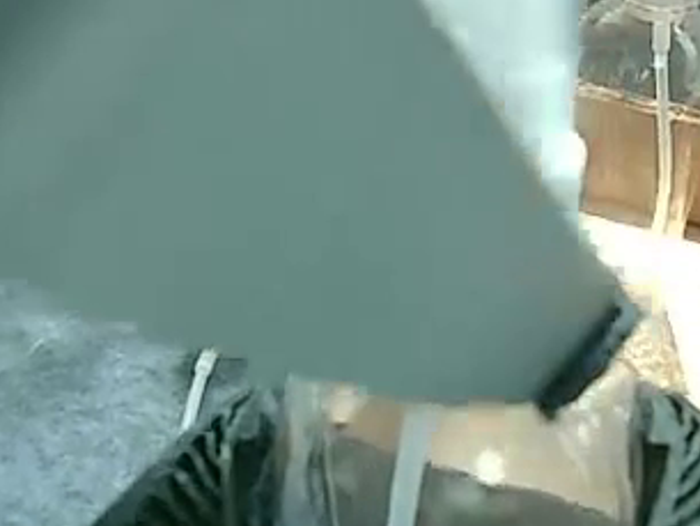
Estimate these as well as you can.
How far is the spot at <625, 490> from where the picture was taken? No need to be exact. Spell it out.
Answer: One hundred seven millimetres
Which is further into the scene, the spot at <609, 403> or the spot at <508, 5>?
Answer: The spot at <609, 403>
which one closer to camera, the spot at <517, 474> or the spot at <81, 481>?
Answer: The spot at <517, 474>
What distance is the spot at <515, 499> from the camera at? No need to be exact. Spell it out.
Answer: One hundred four millimetres
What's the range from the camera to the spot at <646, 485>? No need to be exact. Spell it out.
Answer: One hundred seven millimetres
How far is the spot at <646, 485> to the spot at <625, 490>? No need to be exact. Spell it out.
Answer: Two millimetres
